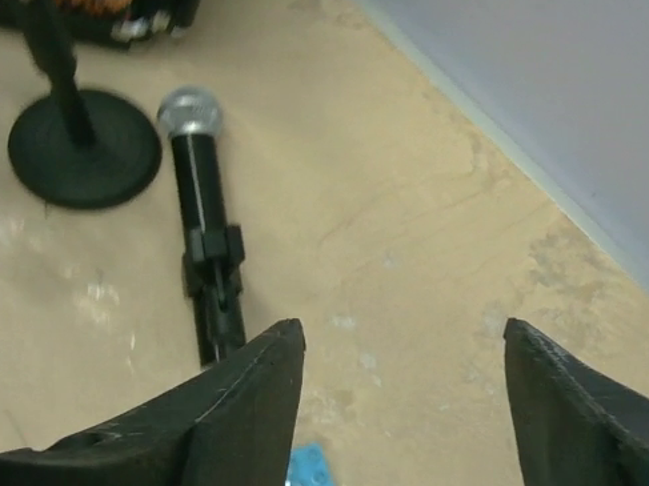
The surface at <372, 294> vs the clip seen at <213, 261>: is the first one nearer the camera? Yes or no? no
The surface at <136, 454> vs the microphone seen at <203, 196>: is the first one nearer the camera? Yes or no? yes
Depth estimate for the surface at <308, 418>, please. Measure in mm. 452mm
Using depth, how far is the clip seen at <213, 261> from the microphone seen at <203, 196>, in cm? 6.2cm
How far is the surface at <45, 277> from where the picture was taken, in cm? 46.0cm
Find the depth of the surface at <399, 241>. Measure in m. 0.523m
